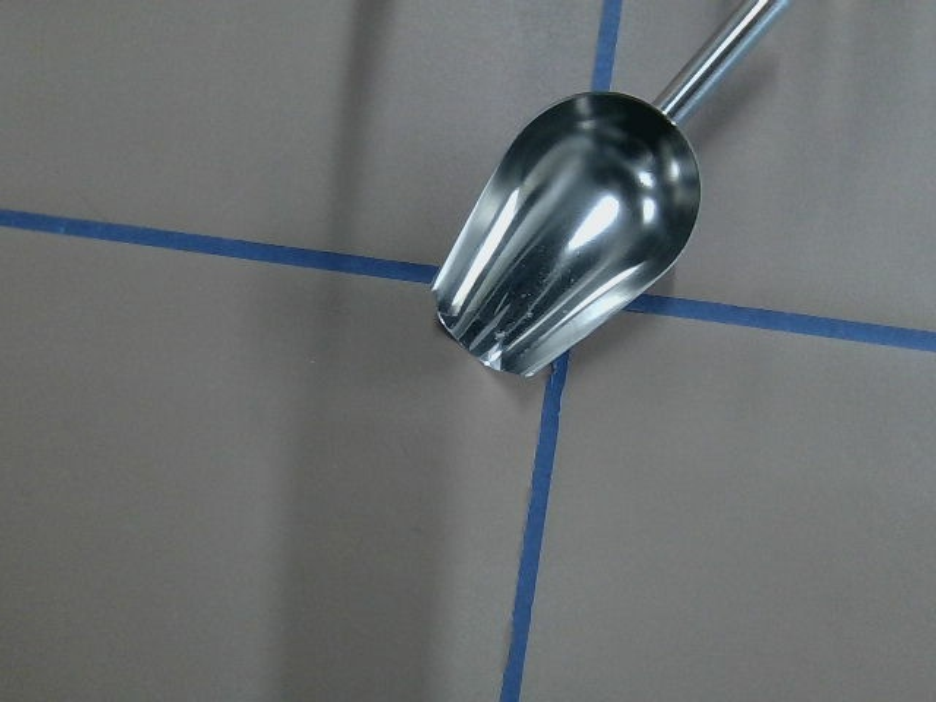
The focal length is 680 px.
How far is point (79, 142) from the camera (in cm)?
38.4
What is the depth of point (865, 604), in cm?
35.0
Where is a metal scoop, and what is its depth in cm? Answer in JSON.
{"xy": [582, 215], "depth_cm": 33.8}
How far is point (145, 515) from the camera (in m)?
0.38
